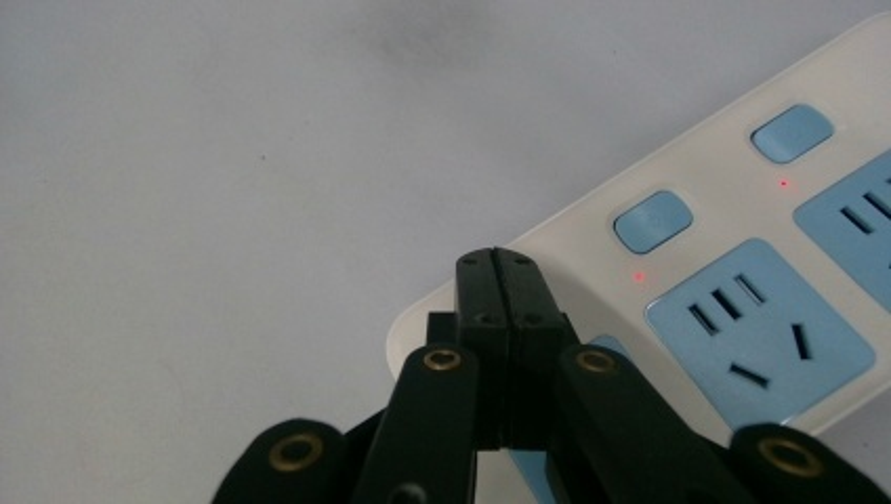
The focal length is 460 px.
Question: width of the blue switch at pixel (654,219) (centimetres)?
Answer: 1.1 cm

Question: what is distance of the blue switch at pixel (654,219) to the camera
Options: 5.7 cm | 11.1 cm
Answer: 11.1 cm

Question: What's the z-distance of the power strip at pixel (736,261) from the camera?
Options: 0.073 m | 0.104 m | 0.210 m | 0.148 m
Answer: 0.104 m

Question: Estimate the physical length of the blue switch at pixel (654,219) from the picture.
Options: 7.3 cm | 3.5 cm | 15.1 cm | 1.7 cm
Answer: 1.7 cm

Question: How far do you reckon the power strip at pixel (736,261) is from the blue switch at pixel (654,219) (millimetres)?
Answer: 20 mm

